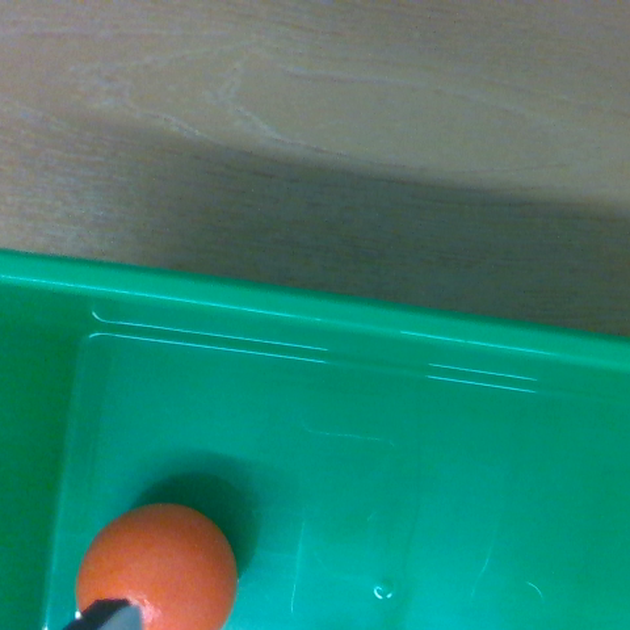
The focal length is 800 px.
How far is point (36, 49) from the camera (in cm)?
41.3
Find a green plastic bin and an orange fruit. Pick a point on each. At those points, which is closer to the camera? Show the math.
Green plastic bin: pixel (411, 469), depth ≈ 43.0 cm
Orange fruit: pixel (163, 558), depth ≈ 35.9 cm
Depths: 35.9 < 43.0
Closer to the camera: orange fruit
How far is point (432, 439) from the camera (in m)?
0.431
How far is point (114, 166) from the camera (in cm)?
41.7
